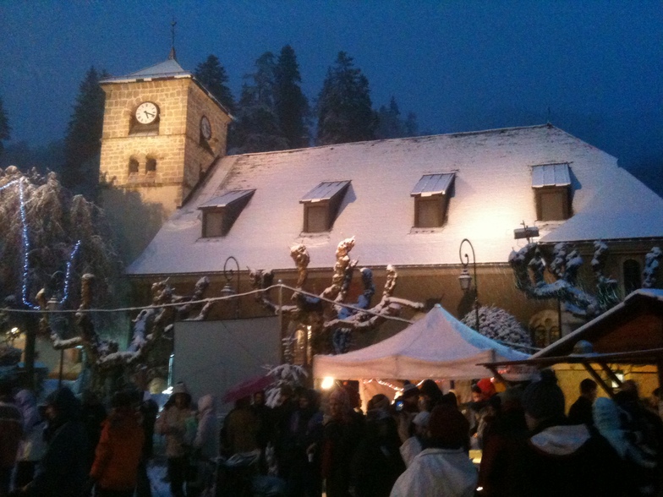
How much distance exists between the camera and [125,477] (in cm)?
624

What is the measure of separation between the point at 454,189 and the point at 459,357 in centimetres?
1302

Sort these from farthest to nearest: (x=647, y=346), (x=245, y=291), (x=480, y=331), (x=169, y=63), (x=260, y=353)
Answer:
(x=169, y=63) → (x=245, y=291) → (x=480, y=331) → (x=260, y=353) → (x=647, y=346)

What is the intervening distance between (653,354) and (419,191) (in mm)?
14287

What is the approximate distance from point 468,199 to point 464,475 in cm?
1832

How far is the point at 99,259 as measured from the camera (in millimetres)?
23344

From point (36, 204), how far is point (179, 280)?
5.33 meters

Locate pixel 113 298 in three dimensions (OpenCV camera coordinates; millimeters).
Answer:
(-7612, 1759, 23578)

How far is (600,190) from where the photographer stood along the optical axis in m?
19.9

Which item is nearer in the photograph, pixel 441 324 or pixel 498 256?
pixel 441 324

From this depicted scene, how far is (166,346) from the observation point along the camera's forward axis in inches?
906

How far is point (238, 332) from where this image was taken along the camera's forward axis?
12914 mm

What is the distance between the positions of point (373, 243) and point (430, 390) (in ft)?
44.4

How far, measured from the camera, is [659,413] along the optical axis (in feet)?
22.6

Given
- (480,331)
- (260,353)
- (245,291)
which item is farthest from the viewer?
(245,291)

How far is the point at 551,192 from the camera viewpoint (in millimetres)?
19984

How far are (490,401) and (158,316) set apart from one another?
37.6 feet

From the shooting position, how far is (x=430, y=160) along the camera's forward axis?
2361 centimetres

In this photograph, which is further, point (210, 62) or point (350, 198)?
point (210, 62)

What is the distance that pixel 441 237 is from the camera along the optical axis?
67.0ft

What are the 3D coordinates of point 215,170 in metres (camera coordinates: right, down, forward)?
(-4.81, -3.23, 27.89)

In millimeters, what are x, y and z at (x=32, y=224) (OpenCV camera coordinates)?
(-9861, -795, 22250)

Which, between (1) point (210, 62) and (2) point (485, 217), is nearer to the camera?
(2) point (485, 217)
